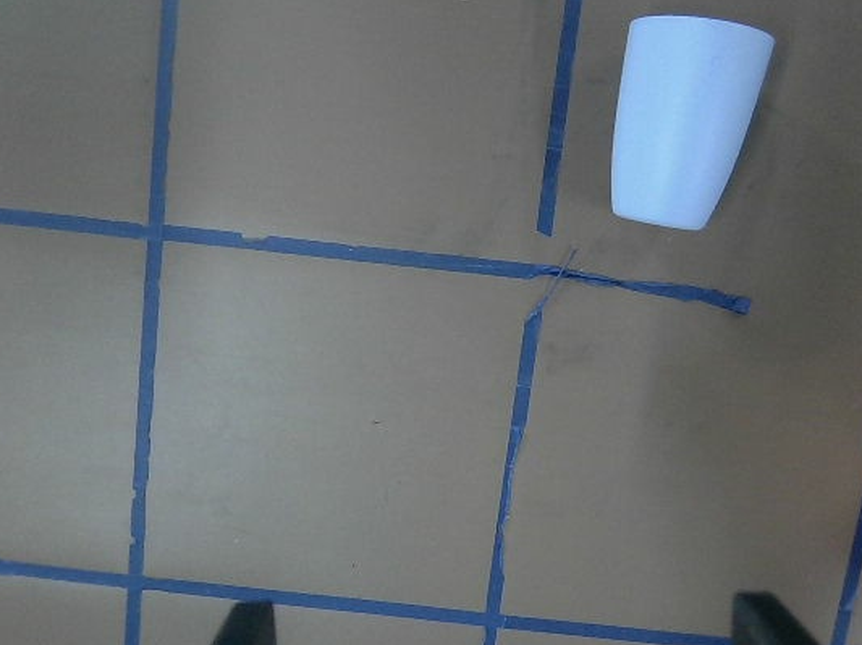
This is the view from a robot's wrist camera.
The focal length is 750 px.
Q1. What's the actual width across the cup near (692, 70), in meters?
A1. ~0.070 meters.

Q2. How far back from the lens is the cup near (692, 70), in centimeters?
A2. ~39.5 centimeters.

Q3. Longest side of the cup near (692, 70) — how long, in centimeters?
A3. ~10.8 centimeters.

